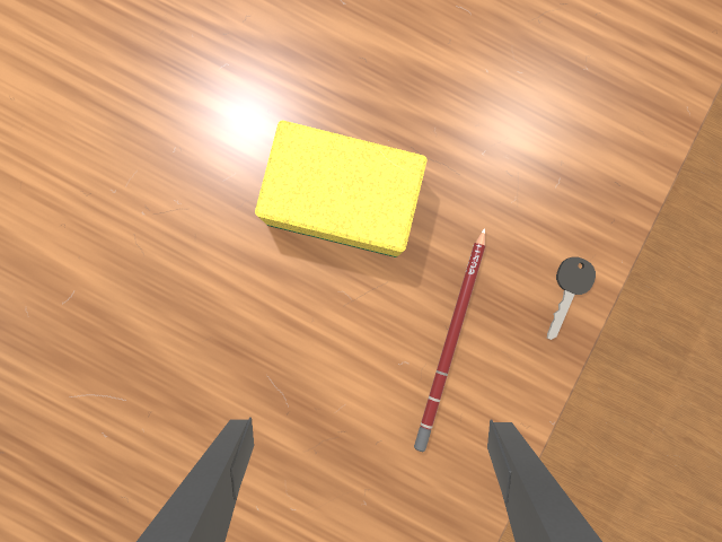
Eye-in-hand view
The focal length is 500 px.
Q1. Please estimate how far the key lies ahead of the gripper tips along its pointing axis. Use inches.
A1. 6.2

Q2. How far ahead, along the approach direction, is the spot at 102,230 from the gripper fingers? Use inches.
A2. 6.4

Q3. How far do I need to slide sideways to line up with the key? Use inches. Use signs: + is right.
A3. 4.9

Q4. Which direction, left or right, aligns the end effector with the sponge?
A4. left

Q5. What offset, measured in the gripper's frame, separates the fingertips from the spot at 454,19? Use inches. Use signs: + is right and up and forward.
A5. (2.1, 5.8, 8.9)

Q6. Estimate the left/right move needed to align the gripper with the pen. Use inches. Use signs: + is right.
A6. 1.9

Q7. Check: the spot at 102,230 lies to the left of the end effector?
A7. yes

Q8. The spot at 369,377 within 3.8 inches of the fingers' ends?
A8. no

